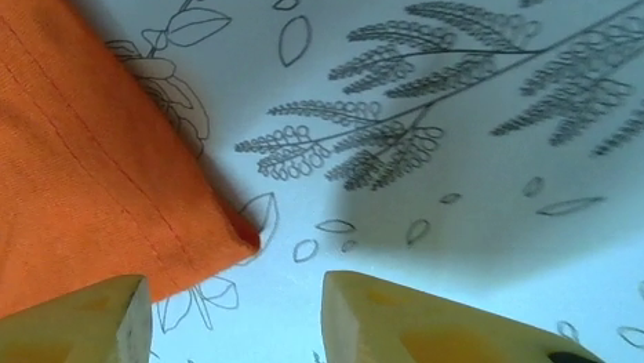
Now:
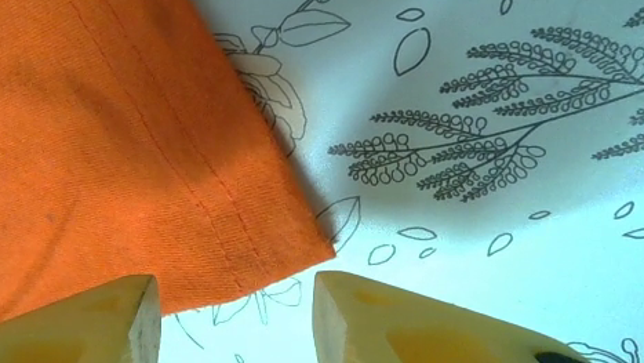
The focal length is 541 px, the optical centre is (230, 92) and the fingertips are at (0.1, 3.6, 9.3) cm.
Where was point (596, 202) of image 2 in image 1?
[503, 180]
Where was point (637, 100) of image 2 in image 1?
[523, 69]
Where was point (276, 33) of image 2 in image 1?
[165, 35]
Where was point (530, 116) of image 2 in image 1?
[421, 96]
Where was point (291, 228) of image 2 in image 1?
[214, 227]
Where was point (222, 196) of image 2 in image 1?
[143, 200]
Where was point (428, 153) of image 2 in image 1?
[329, 143]
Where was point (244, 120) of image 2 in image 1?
[148, 124]
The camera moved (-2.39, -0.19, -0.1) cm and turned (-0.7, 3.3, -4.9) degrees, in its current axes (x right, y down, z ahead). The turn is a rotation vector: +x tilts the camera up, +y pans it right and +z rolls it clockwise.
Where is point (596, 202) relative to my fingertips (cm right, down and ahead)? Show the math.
Same point in image 1: (503, 180)
Lens distortion: small
With the camera's turn undone = (503, 180) rotated by (0.7, -3.3, 4.9) degrees = (457, 192)
Parallax in x = 457 - 596 = -139 px
Pixels from centre = 457 - 230 = 227 px
Depth = (focal length × move right - pixels from centre × move ahead) / parallax = (541 × (-2.39) - 227 × (-0.1)) / (-139) = (-1292.99 - (-22.7)) / (-139) = -1270.29 / (-139) = 9.1 cm
Right of the camera = (x - centre x) × depth / focal length = (596 - 230) × 9.1 / 541 = 6.2 cm
Down from the camera = (y - centre y) × depth / focal length = (202 - 92) × 9.1 / 541 = 1.9 cm
Offset = (right, down, depth) - fingertips = (6.2, 1.9, 9.1) - (0.1, 3.6, 9.3) = (6.1, -1.7, -0.2) cm
Would the fingertips close on that exact spot? no
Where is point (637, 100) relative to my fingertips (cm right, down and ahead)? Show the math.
Same point in image 1: (523, 69)
Lens distortion: small
With the camera's turn undone = (523, 69) rotated by (0.7, -3.3, 4.9) degrees = (485, 86)
Parallax in x = 485 - 637 = -152 px
Pixels from centre = 485 - 230 = 255 px
Depth = (focal length × move right - pixels from centre × move ahead) / parallax = (541 × (-2.39) - 255 × (-0.1)) / (-152) = (-1292.99 - (-25.5)) / (-152) = -1267.49 / (-152) = 8.3 cm
Right of the camera = (x - centre x) × depth / focal length = (637 - 230) × 8.3 / 541 = 6.2 cm
Down from the camera = (y - centre y) × depth / focal length = (100 - 92) × 8.3 / 541 = 0.1 cm
Offset = (right, down, depth) - fingertips = (6.2, 0.1, 8.3) - (0.1, 3.6, 9.3) = (6.1, -3.5, -1.0) cm
Would the fingertips close on that exact spot? no
